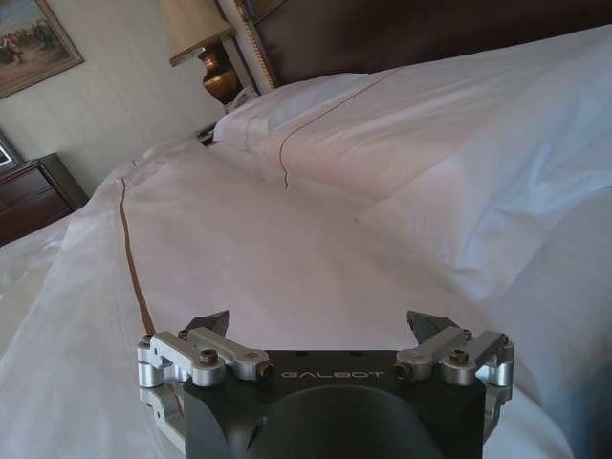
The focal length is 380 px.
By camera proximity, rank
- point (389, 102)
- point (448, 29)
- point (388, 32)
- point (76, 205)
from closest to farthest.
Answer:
point (389, 102), point (448, 29), point (388, 32), point (76, 205)

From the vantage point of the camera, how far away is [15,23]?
2822 mm

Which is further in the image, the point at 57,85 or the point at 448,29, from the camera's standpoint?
the point at 57,85

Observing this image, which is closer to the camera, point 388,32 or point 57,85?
point 388,32

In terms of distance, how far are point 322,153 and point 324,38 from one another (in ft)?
2.88

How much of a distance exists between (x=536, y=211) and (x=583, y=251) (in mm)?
58

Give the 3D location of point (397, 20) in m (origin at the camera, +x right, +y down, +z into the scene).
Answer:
(0.238, -0.521, 0.913)

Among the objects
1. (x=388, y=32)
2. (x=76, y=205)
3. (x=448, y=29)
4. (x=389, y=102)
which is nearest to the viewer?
(x=389, y=102)

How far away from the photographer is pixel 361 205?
504 millimetres

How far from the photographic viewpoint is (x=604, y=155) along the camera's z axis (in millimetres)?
368

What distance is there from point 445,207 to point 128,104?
3493 mm

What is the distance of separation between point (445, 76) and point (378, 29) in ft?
1.64

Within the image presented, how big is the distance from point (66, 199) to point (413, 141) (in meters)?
3.11

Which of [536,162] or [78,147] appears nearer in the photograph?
[536,162]

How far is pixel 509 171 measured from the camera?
0.35 meters

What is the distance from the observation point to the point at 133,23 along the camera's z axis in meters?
3.09

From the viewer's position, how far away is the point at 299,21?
1359 mm

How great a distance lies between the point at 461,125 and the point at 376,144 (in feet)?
0.36

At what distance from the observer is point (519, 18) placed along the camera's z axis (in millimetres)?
643

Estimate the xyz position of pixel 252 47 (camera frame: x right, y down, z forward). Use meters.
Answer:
(-0.260, -1.008, 2.028)

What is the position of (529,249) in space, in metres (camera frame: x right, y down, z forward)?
(0.205, 0.015, 0.332)

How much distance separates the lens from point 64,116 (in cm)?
310.6

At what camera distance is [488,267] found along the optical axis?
0.33 meters
